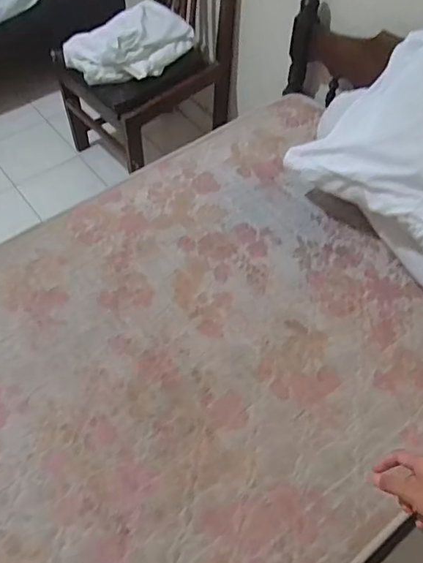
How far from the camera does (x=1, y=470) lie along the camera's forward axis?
0.87m

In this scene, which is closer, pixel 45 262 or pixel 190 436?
pixel 190 436

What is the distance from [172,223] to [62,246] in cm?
27.2

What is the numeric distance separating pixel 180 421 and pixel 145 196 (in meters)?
0.60

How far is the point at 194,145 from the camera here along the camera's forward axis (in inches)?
53.07

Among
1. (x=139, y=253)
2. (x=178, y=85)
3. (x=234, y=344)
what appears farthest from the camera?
(x=178, y=85)

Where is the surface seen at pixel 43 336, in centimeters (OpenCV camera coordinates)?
(-36.3, 12.0, 104.2)

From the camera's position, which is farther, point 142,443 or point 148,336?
point 148,336

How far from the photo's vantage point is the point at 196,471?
2.929ft

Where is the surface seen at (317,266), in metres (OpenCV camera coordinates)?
(0.249, -0.035, 1.145)

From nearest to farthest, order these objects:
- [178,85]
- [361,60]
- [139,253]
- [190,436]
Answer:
[190,436] < [139,253] < [361,60] < [178,85]

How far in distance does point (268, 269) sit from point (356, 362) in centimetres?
28.9

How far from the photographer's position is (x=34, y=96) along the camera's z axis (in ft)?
7.47

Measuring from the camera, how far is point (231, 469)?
34.81 inches

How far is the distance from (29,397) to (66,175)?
1.32 metres

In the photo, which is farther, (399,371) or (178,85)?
(178,85)

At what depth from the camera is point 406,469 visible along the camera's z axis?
0.52m

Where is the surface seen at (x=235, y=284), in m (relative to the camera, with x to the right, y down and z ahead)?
(0.054, 0.008, 1.115)

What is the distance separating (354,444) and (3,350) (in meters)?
0.74

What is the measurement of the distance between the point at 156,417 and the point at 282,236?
0.54m

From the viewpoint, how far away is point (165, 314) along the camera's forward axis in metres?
1.07

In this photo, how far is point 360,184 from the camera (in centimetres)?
104.5

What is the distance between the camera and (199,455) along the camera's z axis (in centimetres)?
90.5
